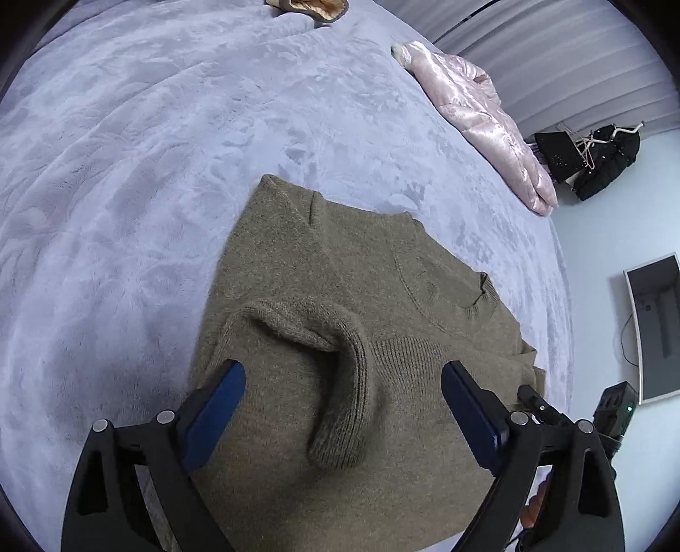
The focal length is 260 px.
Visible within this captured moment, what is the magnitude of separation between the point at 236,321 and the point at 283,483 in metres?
0.096

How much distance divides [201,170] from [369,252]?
5.30 inches

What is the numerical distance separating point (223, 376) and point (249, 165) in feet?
0.463

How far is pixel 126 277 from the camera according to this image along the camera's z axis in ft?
0.338

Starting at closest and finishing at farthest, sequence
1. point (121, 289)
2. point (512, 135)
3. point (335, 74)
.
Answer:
point (121, 289) → point (335, 74) → point (512, 135)

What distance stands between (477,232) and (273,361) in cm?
30.5

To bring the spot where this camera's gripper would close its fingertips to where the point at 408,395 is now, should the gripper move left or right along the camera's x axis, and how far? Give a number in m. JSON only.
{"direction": "right", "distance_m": 0.044}

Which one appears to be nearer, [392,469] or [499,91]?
[392,469]

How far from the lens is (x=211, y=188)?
141mm

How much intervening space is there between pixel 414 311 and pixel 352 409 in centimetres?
10.6

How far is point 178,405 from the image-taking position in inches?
4.16

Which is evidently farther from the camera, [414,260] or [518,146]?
[518,146]

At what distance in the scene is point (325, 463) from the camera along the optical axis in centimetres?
12.9

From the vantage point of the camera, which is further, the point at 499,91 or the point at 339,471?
the point at 499,91

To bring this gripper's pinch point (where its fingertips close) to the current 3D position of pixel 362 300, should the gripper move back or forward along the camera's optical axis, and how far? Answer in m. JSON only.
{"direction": "forward", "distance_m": 0.053}

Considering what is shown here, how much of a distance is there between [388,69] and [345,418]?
19.72 inches

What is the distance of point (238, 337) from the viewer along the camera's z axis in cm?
12.8

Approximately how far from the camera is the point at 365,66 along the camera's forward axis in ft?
0.966

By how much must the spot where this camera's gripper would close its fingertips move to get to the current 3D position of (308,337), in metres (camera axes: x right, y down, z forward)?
(-0.018, -0.009, 0.011)

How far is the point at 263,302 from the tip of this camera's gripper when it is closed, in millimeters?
50

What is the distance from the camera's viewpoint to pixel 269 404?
12.9 centimetres

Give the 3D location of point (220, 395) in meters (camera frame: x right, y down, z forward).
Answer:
(-0.044, 0.038, 0.083)

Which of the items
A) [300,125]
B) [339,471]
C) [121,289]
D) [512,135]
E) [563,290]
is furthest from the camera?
[563,290]

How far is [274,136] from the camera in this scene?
0.178 metres

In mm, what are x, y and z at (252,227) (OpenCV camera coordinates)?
(-53, -37, 146)

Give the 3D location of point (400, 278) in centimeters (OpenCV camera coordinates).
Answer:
(4.8, -0.9, 21.0)

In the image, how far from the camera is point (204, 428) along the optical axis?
0.224 ft
